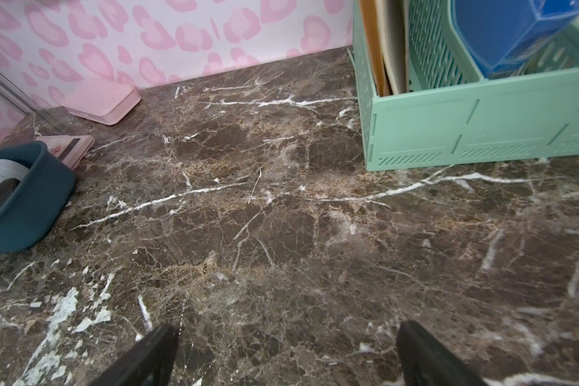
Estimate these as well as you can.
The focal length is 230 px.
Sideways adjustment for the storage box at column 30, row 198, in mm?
361 millimeters left.
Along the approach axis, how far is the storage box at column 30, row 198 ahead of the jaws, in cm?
22.8 centimeters.
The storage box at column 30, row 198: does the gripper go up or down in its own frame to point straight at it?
Down.
